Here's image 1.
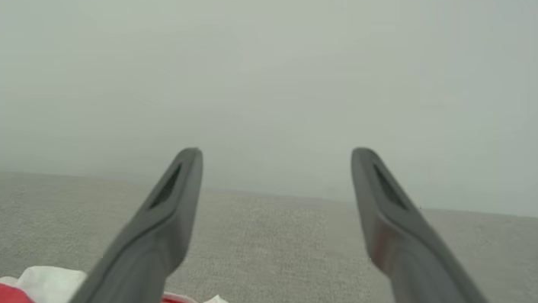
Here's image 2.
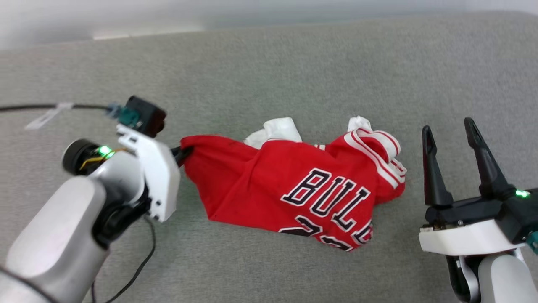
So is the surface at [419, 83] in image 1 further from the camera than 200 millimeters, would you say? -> Yes
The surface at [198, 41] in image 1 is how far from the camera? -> 549 millimeters
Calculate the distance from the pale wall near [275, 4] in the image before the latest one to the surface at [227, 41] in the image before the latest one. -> 87 millimeters
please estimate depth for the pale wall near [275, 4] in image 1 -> 512 millimeters
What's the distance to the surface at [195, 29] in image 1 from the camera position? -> 543 millimeters
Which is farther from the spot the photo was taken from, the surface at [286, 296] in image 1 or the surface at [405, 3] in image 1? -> The surface at [405, 3] in image 1
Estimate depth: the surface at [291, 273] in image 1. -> 304 millimeters
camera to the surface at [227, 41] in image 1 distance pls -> 542 millimeters
